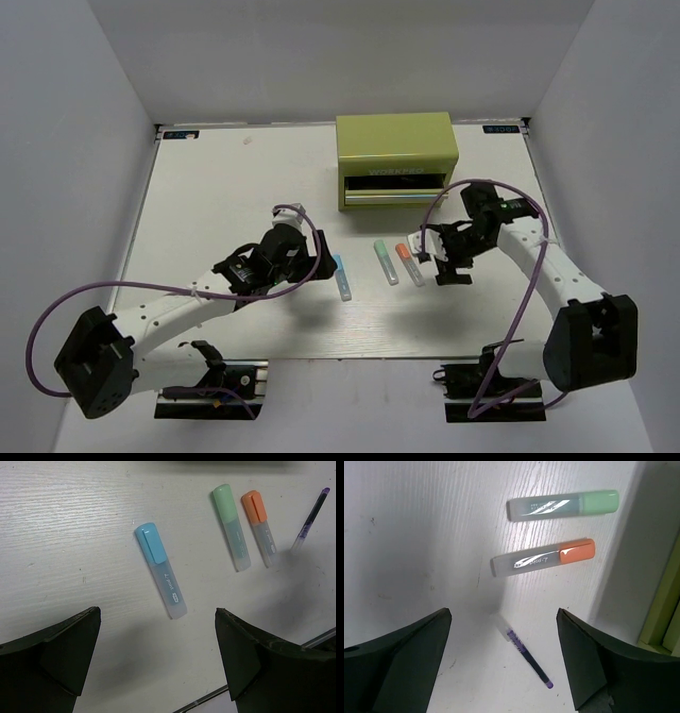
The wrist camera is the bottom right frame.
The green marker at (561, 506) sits 21 centimetres from the camera.
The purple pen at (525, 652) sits 27 centimetres from the camera.
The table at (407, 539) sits 21 centimetres from the camera.
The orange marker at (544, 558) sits 23 centimetres from the camera.
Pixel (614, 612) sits 28 centimetres from the camera.
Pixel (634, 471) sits 23 centimetres from the camera.
